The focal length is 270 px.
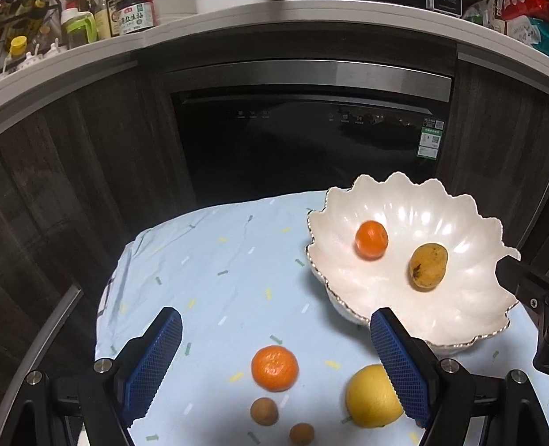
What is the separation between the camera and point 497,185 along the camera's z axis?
1.458ft

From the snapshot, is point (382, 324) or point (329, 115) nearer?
point (382, 324)

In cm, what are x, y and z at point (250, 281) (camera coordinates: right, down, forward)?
(-3.0, 7.3, 33.6)

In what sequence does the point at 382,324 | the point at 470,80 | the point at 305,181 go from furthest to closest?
the point at 305,181 > the point at 470,80 > the point at 382,324

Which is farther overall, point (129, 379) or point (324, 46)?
point (324, 46)

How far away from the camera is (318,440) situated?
18.5 centimetres

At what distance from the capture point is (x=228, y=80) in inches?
19.33

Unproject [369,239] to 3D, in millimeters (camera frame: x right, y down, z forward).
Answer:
(120, 19, 325)

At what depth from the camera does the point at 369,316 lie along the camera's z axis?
26.6 cm

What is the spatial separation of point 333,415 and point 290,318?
120 millimetres

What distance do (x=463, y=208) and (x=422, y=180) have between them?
18.9 centimetres

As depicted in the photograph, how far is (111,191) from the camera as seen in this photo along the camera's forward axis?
48.3 centimetres

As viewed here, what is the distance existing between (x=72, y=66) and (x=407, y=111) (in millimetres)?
598

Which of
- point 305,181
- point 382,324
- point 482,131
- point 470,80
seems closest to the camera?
point 382,324

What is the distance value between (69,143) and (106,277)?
29.0cm

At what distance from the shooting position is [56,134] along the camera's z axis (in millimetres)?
326

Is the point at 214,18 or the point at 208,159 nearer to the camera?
the point at 214,18

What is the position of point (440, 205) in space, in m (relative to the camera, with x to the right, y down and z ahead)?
(0.253, -0.030, 0.359)

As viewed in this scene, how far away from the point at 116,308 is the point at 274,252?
9.01 inches

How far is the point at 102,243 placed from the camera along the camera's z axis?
47.6cm

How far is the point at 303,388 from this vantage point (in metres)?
0.228

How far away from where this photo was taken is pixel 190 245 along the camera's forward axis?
1.278 feet

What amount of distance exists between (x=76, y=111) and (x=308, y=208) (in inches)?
17.70
